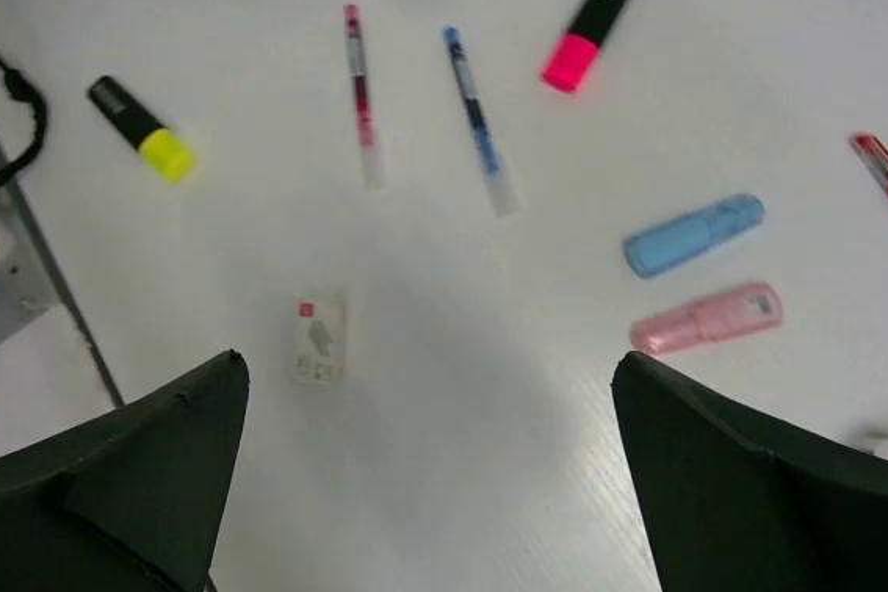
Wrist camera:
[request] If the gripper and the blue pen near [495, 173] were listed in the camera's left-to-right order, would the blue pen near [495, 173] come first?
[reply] no
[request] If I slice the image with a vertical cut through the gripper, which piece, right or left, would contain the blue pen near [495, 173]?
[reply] right
